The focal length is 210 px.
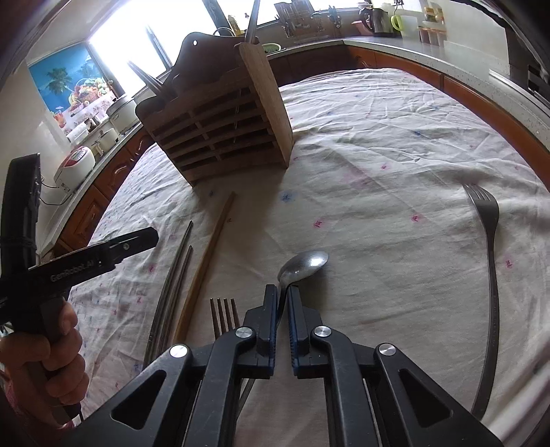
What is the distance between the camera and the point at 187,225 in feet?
0.710

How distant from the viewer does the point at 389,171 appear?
164mm

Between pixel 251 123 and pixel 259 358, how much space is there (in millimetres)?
189

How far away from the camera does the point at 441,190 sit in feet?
0.443

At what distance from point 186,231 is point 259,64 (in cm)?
18.4

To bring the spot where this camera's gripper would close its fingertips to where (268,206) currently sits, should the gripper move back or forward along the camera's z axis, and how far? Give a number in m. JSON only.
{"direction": "forward", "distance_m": 0.060}

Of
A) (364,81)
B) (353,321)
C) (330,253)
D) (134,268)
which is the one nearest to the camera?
(353,321)

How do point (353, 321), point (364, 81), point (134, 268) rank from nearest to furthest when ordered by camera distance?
1. point (353, 321)
2. point (134, 268)
3. point (364, 81)

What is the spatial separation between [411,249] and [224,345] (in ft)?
0.406

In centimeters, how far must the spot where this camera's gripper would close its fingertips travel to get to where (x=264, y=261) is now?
3.4

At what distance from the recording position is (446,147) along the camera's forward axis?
0.157 metres

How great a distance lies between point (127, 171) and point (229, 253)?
1293 millimetres

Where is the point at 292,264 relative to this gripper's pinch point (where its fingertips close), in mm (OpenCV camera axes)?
(7, -18, 5)

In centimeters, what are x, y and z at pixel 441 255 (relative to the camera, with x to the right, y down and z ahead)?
(10.7, 1.3, 10.9)

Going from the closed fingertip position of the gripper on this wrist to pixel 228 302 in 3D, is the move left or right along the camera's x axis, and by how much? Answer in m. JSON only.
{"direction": "left", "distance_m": 0.038}

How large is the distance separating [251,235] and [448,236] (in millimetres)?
155

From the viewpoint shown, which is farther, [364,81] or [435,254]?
[364,81]

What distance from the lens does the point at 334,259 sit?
0.138 meters

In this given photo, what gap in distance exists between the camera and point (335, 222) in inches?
6.11

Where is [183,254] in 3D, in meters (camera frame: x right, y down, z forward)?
(-0.093, 0.018, 0.191)

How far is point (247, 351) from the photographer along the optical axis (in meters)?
0.073

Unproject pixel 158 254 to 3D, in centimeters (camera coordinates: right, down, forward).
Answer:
(-13.3, 2.1, 20.6)

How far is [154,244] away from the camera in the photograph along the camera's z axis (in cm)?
17.0

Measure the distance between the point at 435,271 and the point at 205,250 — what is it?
0.184 m

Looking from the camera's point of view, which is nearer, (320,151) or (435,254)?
(435,254)

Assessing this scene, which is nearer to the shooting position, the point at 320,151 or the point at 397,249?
the point at 397,249

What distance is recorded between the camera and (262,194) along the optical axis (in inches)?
7.94
